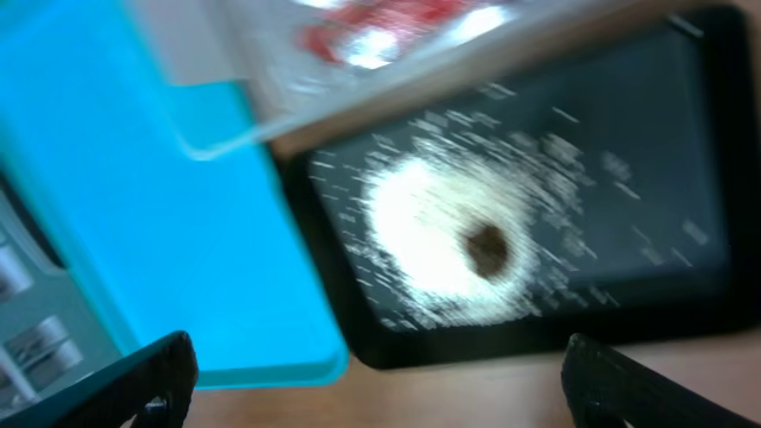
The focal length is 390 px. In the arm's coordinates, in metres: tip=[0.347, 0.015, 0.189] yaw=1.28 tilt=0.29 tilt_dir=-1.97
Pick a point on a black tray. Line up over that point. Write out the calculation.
Black tray: at (698, 301)
Spot straight below the gripper: (458, 160)
Error right in the image ≈ 0.157 m
Error up in the image ≈ -0.076 m
Image right, in the arm's axes = (cos(yaw), sin(yaw)) = (cos(1.28), sin(1.28)) = (0.287, 0.958)
Image up, in the arm's axes = (-sin(yaw), cos(yaw)) = (-0.958, 0.287)
Move = error right * image right + error up * image up = 0.157 * (0.287, 0.958) + (-0.076) * (-0.958, 0.287) = (0.118, 0.129) m
Target = tip + move = (0.347, 0.015) + (0.118, 0.129) = (0.465, 0.144) m
Distance to move = sqrt(0.118^2 + 0.129^2) = 0.175 m
Lined up already (within 0.02 m)? 0.175 >= 0.02, so no
